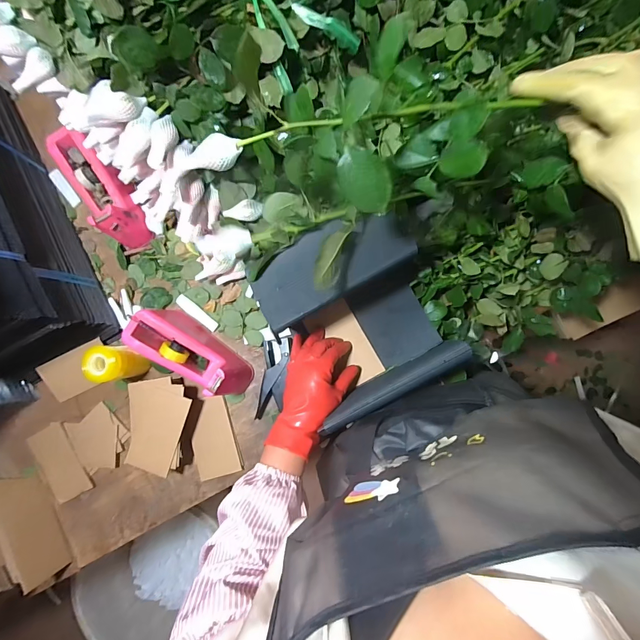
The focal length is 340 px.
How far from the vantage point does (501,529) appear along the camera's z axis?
0.198 metres

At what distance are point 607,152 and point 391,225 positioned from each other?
21.2 cm

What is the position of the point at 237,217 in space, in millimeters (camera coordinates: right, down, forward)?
(-134, -168, 560)

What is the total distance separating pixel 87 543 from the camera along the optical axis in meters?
0.657

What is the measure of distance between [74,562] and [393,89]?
0.925 meters

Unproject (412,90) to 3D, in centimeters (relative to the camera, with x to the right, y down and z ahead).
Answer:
(8.4, -20.7, 30.9)

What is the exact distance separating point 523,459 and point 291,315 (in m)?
0.287

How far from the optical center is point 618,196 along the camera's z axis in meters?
0.288

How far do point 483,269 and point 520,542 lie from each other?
43.0cm

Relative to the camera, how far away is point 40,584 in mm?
646

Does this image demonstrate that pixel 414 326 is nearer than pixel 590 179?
No

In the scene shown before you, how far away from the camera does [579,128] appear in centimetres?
30.6

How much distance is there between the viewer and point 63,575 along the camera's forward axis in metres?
0.671

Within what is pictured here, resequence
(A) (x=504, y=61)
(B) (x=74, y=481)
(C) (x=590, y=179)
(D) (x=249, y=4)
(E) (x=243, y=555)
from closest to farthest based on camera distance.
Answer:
1. (C) (x=590, y=179)
2. (E) (x=243, y=555)
3. (D) (x=249, y=4)
4. (A) (x=504, y=61)
5. (B) (x=74, y=481)

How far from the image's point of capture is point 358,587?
20.7 cm

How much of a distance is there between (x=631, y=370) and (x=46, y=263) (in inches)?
71.85

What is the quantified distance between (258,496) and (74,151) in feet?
2.092

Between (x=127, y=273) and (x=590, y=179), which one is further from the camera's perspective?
(x=127, y=273)

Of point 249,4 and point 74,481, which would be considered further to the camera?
point 74,481

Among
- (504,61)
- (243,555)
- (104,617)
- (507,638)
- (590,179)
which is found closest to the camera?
(507,638)

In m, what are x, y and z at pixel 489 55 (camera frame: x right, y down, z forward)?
(0.268, -0.419, 0.543)

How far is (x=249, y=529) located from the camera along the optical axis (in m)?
0.388

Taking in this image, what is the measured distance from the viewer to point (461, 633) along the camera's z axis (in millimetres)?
175
